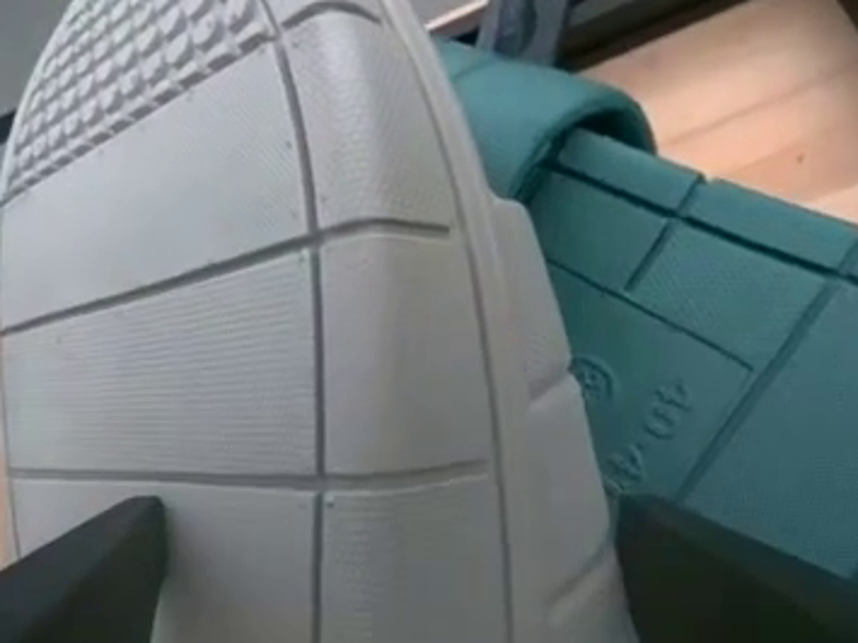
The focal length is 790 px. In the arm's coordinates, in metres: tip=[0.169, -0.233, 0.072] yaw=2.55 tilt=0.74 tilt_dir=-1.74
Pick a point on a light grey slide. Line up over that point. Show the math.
Light grey slide: at (283, 407)
Going straight down, the gripper lands at: (407, 521)
Gap right in the picture ~ -0.006 m
Gap up in the picture ~ 0.009 m
Picture right, in the arm's axes = (cos(yaw), sin(yaw)) = (cos(2.55), sin(2.55)) = (-0.830, 0.558)
Picture up, in the arm's axes = (-sin(yaw), cos(yaw)) = (-0.558, -0.830)
Move = gap right * picture right + gap up * picture up = -0.006 * (-0.830, 0.558) + 0.009 * (-0.558, -0.830) = (0.000, -0.011) m
Target = tip + move = (0.169, -0.233) + (0.000, -0.011) = (0.169, -0.244) m
Distance to move = sqrt(0.000**2 + (-0.011)**2) = 0.011 m
Already lined up (within 0.02 m)? 0.011 < 0.02, so yes
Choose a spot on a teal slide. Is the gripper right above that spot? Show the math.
Teal slide: at (818, 361)
Going straight down, the gripper lands at: (407, 521)
Gap right in the picture ~ 0.061 m
Gap up in the picture ~ 0.026 m
Picture right, in the arm's axes = (cos(yaw), sin(yaw)) = (cos(2.55), sin(2.55)) = (-0.830, 0.558)
Picture up, in the arm's axes = (-sin(yaw), cos(yaw)) = (-0.558, -0.830)
Move = gap right * picture right + gap up * picture up = 0.061 * (-0.830, 0.558) + 0.026 * (-0.558, -0.830) = (-0.065, 0.012) m
Target = tip + move = (0.169, -0.233) + (-0.065, 0.012) = (0.104, -0.221) m
Distance to move = sqrt((-0.065)**2 + 0.012**2) = 0.066 m
Lined up (within 0.02 m)? 0.066 >= 0.02, so no
